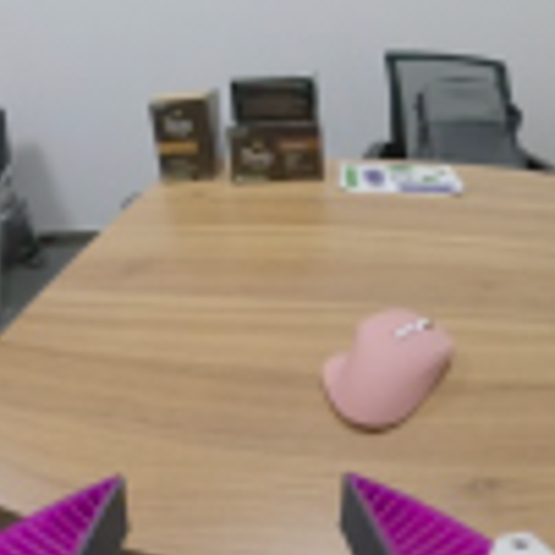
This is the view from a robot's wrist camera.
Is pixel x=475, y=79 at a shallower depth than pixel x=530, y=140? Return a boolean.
True
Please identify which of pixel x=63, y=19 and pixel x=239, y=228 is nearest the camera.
Pixel x=239, y=228.
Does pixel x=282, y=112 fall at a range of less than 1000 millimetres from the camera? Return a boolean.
True
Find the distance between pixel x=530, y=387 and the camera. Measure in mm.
346 millimetres.
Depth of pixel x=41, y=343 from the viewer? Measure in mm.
432 millimetres.
